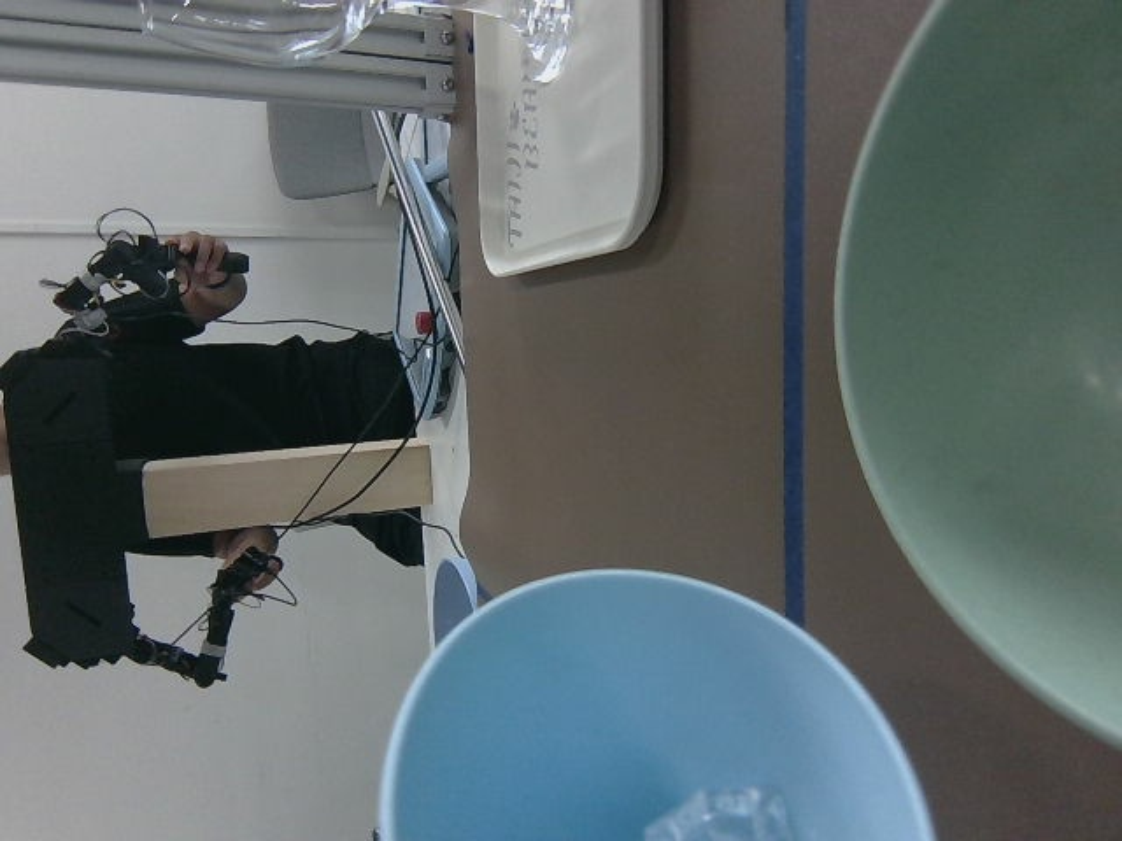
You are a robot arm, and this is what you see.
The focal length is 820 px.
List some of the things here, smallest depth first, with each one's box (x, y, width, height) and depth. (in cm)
1. green bowl: [836, 0, 286, 745]; 16.9 cm
2. white tray: [475, 0, 188, 275]; 42.2 cm

